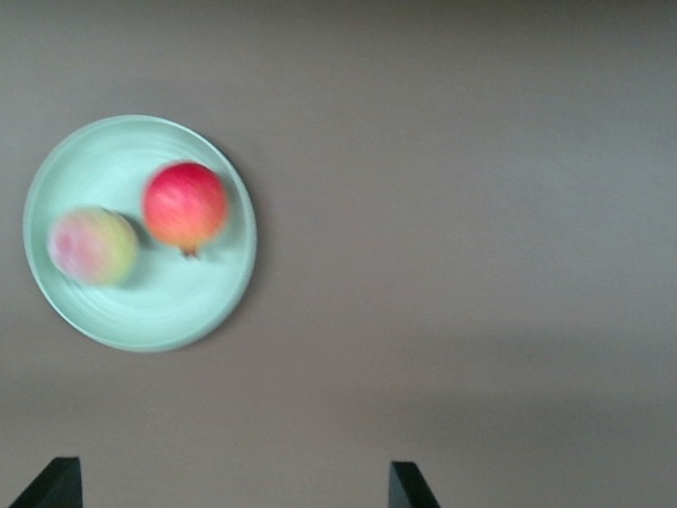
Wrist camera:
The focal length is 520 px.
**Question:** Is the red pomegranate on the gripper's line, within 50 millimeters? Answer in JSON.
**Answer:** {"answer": false}

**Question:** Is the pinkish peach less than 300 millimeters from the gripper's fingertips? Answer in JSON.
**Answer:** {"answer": false}

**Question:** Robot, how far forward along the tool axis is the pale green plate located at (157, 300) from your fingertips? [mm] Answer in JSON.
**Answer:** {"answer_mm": 373}

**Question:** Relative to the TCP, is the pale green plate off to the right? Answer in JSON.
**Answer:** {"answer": false}

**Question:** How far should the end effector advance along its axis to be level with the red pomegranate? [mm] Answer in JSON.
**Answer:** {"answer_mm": 305}

